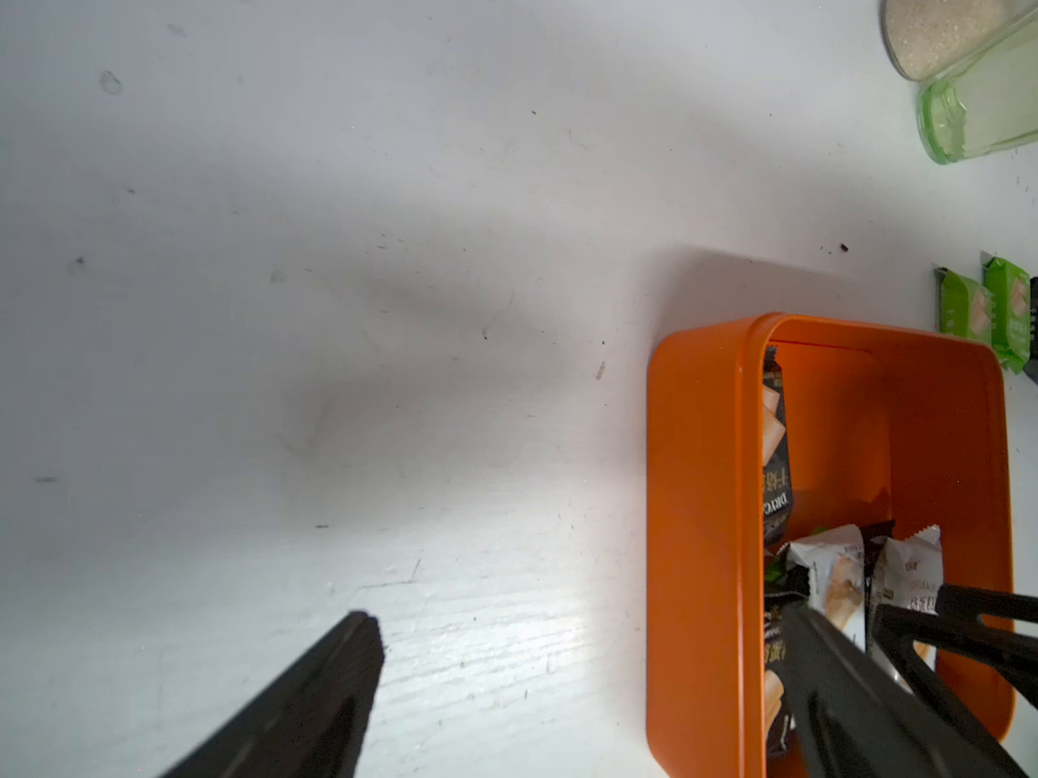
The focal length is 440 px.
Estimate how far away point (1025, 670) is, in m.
0.165
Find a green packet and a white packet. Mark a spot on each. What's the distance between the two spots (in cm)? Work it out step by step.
Green packet: at (1006, 280), depth ~ 33.9 cm
White packet: at (833, 551), depth ~ 19.8 cm
Difference in the image plane ~ 25.9 cm
Depth difference = 33.9 - 19.8 = 14.1 cm
Straight-line distance = sqrt(difference in the image plane**2 + depth difference**2) = sqrt(25.9**2 + 14.1**2) = 29.5 cm
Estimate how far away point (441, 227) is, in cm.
15.8
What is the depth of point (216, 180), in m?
0.129
